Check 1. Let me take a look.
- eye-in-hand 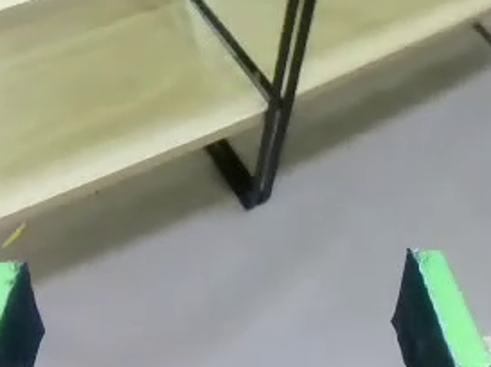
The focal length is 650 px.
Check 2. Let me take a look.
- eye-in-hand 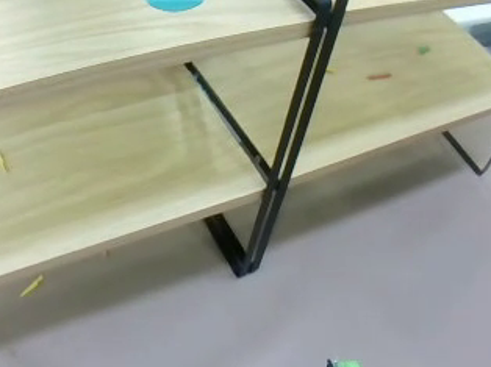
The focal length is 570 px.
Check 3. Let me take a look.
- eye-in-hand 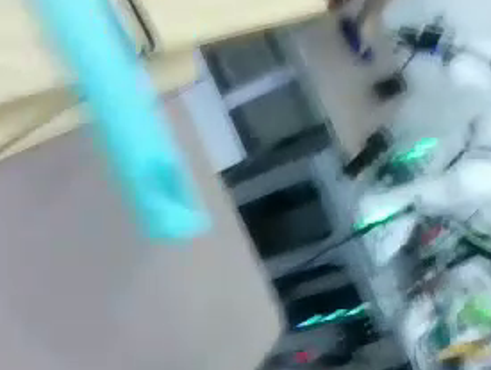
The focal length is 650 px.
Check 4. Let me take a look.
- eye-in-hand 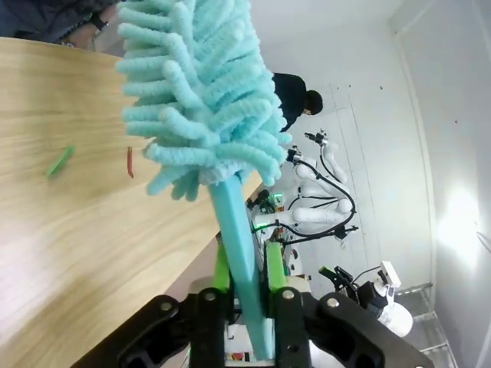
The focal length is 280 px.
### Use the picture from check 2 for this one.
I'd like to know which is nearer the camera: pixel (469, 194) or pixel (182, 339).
pixel (182, 339)

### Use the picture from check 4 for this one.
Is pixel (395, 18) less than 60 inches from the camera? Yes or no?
no

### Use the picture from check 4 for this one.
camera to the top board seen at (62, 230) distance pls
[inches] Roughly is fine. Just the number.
12

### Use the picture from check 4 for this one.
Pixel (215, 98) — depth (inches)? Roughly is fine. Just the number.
4

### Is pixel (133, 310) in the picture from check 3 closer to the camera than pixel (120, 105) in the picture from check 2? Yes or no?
no

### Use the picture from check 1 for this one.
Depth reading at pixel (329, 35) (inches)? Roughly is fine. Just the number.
22

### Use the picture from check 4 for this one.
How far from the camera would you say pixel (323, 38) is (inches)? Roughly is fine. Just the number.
107

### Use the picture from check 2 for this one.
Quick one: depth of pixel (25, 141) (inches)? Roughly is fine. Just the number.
19

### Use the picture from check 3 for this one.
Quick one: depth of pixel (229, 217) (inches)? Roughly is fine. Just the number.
41

